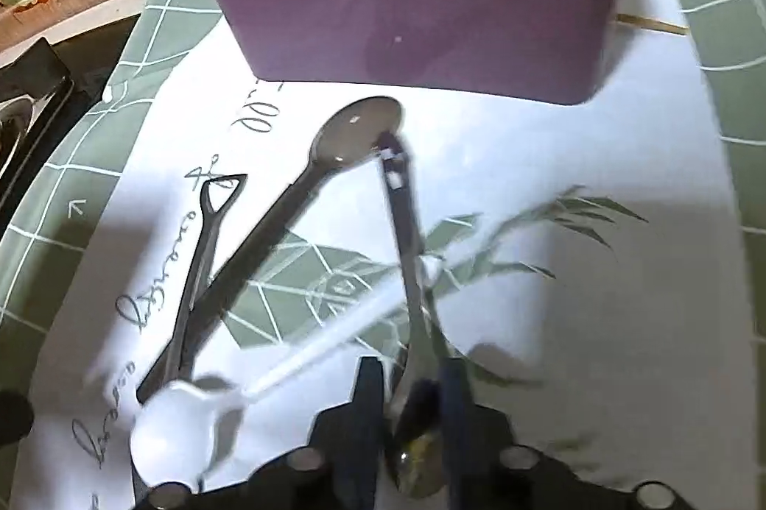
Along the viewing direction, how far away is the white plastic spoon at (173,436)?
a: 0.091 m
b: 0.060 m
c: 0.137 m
c
